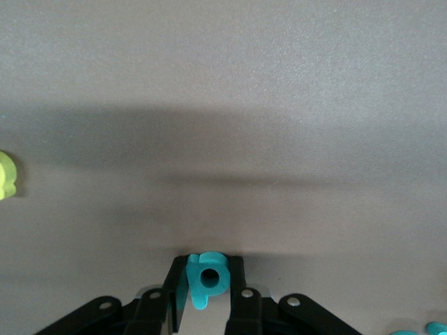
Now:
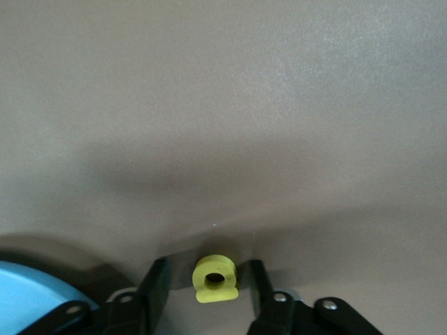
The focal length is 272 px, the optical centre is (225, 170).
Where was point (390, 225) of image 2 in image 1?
[178, 183]
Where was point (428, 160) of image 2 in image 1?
[230, 134]
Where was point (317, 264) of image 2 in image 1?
[100, 196]
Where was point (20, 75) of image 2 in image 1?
out of view
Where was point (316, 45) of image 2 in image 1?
out of view
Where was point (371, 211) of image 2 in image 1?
[165, 163]
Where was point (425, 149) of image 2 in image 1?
[231, 122]
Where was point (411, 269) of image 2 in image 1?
[186, 232]
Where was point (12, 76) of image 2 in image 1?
out of view
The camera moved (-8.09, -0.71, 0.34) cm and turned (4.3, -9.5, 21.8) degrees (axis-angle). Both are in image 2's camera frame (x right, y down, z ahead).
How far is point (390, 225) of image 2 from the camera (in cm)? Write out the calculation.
Match in image 1: (178, 183)
Lens distortion: small
Without the rotation = (178, 183) rotated by (-4.3, 9.5, -21.8) degrees = (234, 211)
Disparity in x = 234 - 390 = -156 px
Pixels from centre = 234 - 225 = 9 px
Depth = (focal length * move right - pixels from centre * move ahead) / disparity = (272 * (-8.09) - 9 * 0.34) / (-156) = (-2200.48 - 3.06) / (-156) = -2203.54 / (-156) = 14.1 cm
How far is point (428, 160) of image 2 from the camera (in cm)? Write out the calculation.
Match in image 1: (230, 134)
Lens distortion: small
Without the rotation = (230, 134) rotated by (-4.3, 9.5, -21.8) degrees = (264, 146)
Disparity in x = 264 - 428 = -164 px
Pixels from centre = 264 - 225 = 39 px
Depth = (focal length * move right - pixels from centre * move ahead) / disparity = (272 * (-8.09) - 39 * 0.34) / (-164) = (-2200.48 - 13.26) / (-164) = -2213.74 / (-164) = 13.5 cm
